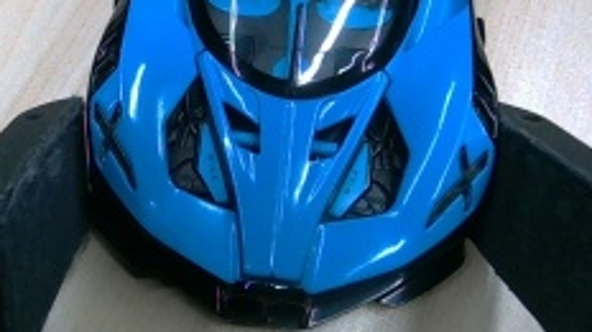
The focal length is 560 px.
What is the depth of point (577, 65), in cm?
12.1
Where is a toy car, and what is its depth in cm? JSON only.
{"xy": [294, 121], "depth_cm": 8.0}
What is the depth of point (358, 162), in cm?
7.9
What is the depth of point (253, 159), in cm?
7.8
